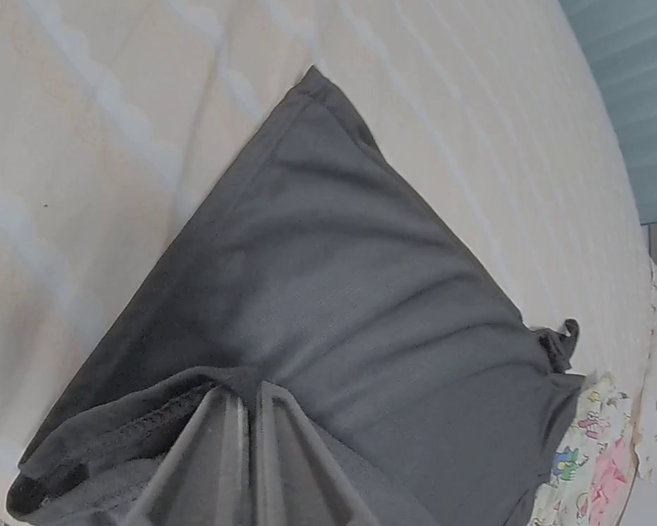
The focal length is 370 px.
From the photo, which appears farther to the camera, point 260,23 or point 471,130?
point 471,130

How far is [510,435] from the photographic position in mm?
401

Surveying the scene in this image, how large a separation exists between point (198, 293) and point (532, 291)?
0.420m

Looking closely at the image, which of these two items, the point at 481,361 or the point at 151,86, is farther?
the point at 481,361

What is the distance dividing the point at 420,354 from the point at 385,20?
0.959 feet

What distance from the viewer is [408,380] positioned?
0.913 feet

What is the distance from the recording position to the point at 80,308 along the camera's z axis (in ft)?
0.478

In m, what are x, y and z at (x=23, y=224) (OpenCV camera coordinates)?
(-0.135, -0.013, 0.128)

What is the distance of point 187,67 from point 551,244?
0.523 meters

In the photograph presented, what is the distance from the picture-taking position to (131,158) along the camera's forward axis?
159 millimetres

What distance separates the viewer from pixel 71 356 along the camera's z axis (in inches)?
5.62

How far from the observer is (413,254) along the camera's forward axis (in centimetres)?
28.0

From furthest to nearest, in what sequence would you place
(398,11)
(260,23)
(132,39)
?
(398,11), (260,23), (132,39)

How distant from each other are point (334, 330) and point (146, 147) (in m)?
0.151

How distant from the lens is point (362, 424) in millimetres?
251

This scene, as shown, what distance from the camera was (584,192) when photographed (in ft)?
2.164

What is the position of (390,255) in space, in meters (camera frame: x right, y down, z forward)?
(0.043, -0.005, 0.262)

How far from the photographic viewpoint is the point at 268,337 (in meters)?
0.197

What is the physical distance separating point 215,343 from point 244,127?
12.2 cm

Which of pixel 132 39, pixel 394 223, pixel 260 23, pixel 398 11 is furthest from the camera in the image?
pixel 398 11

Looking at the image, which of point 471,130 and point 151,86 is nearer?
point 151,86

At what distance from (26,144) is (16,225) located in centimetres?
4.0

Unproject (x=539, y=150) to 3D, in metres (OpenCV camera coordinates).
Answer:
(0.318, -0.152, 0.506)
